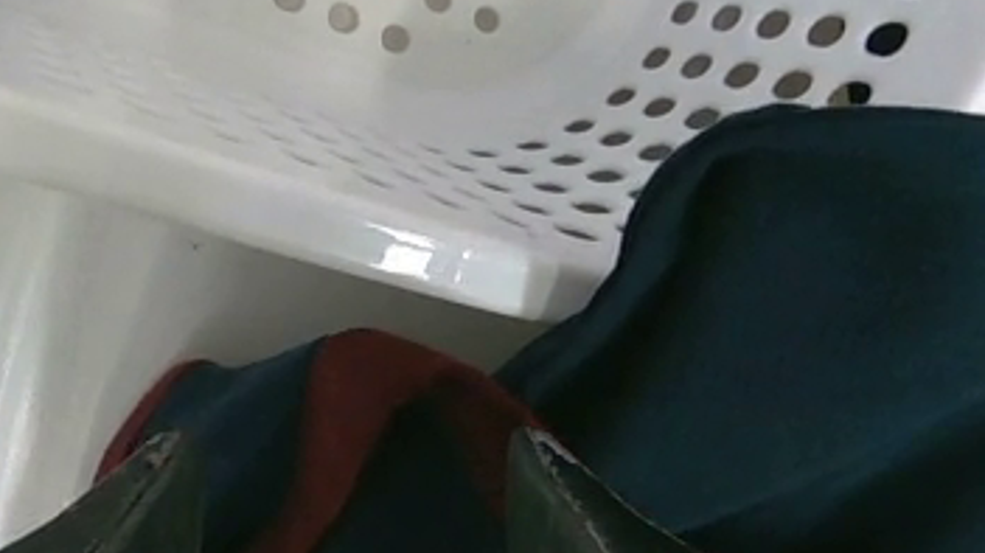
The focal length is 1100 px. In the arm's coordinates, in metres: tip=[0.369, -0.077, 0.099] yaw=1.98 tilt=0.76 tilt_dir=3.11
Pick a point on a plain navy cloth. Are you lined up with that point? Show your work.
Plain navy cloth: pixel (874, 329)
Where the gripper would land if it went straight down: (206, 341)
Offset right in the image ~ 0.069 m
Offset up in the image ~ 0.016 m
Image right, in the arm's axes = (cos(yaw), sin(yaw)) = (cos(1.98), sin(1.98)) = (-0.398, 0.917)
Image up, in the arm's axes = (-sin(yaw), cos(yaw)) = (-0.917, -0.398)
Move = offset right * image right + offset up * image up = 0.069 * (-0.398, 0.917) + 0.016 * (-0.917, -0.398) = (-0.042, 0.057) m
Target = tip + move = (0.369, -0.077) + (-0.042, 0.057) = (0.327, -0.020) m
Distance to move = sqrt((-0.042)**2 + 0.057**2) = 0.071 m
Lined up (within 0.02 m)? 0.071 >= 0.02, so no
